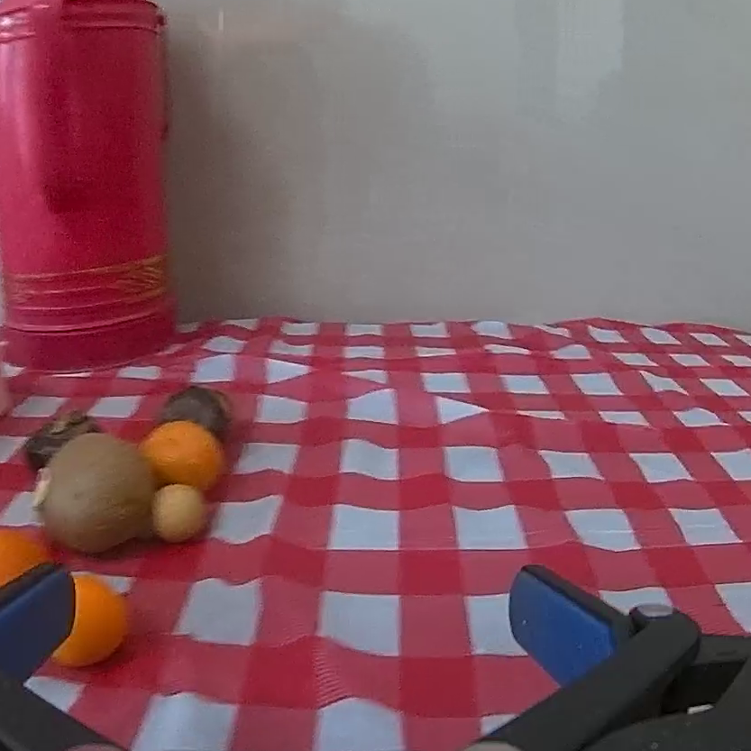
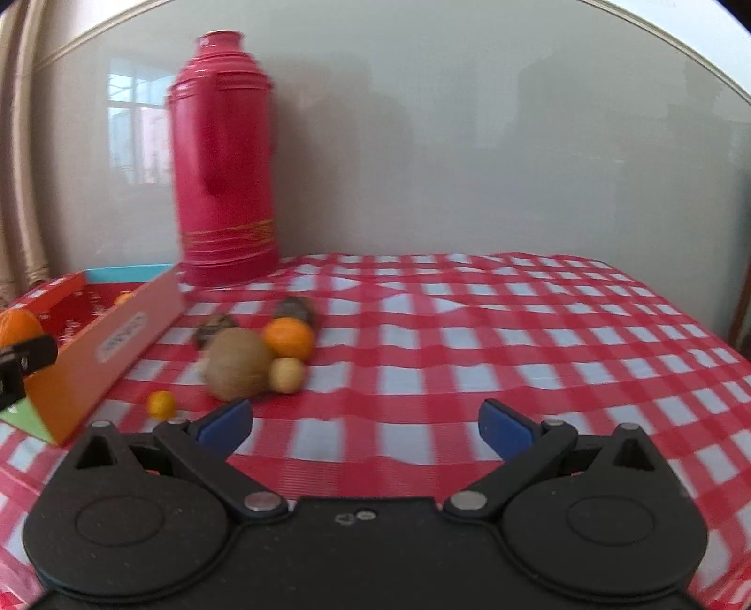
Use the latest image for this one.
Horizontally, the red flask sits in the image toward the left.
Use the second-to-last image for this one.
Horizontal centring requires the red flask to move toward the right.
